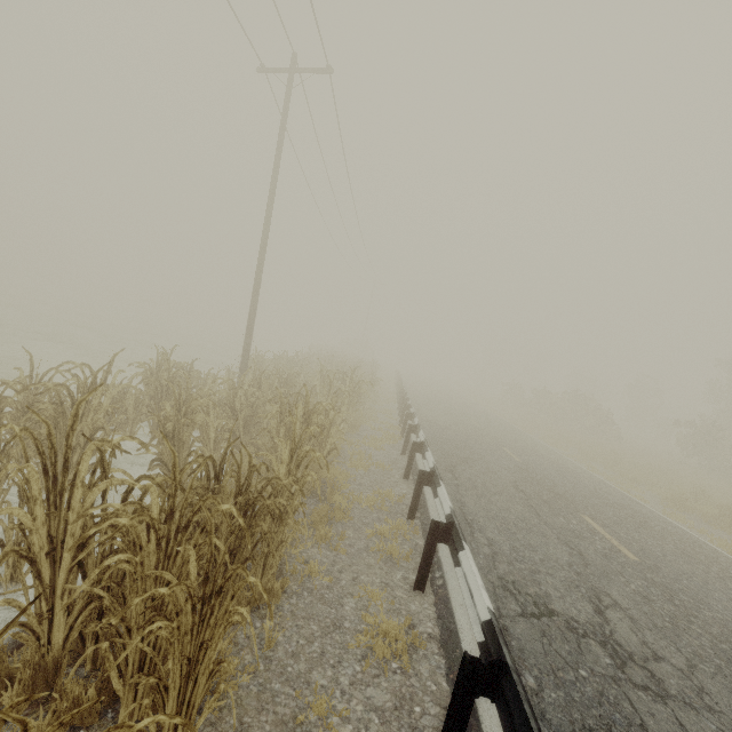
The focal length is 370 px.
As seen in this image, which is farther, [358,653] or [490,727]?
[358,653]

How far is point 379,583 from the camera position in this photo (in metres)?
4.51

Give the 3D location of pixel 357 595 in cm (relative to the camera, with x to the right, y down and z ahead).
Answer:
(-10, 264, 421)

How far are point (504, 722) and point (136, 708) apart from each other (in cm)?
242

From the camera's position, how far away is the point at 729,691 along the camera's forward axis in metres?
3.76

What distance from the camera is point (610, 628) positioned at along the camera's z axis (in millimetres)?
4359

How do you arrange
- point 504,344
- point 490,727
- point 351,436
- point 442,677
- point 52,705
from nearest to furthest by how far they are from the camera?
point 52,705
point 490,727
point 442,677
point 351,436
point 504,344

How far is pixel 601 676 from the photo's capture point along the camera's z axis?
358 cm

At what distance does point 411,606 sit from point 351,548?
1189 millimetres

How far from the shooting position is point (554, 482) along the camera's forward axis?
10.7 m

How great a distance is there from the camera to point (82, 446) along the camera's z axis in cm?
511

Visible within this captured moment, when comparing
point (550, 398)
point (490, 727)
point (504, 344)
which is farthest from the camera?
point (504, 344)

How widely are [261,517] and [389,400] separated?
17.6m

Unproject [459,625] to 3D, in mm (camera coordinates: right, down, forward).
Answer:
(998, 2775, 3920)

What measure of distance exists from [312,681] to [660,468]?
2381 cm

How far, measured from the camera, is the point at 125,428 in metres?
7.57

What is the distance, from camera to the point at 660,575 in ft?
20.0

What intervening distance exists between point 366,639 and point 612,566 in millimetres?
4744

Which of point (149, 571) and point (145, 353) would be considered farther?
point (145, 353)

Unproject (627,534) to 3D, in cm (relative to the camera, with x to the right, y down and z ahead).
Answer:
(553, 357, 775)
